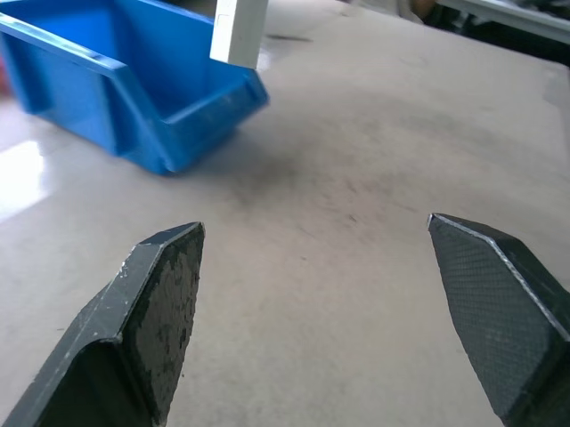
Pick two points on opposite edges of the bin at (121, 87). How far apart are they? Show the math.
Real size ≈ 15.4 cm
Edges: (13, 87), (264, 87)
Apparent size = 264 - 13 = 251 px
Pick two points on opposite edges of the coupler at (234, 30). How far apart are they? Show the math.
Real size ≈ 2.8 cm
Edges: (212, 27), (262, 35)
Apparent size = √((262 - 212)² + (35 - 27)²) = 51 px
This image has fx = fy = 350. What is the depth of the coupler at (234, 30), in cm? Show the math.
Depth = focal length · real size / apparent size = 350 · 2.8 / 51 = 19.2 cm
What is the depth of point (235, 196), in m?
0.213
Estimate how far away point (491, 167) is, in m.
0.285
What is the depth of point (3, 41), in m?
0.192
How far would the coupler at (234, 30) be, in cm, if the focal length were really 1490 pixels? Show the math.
Depth = focal length · real size / apparent size = 1490 · 2.8 / 51 = 81.8 cm
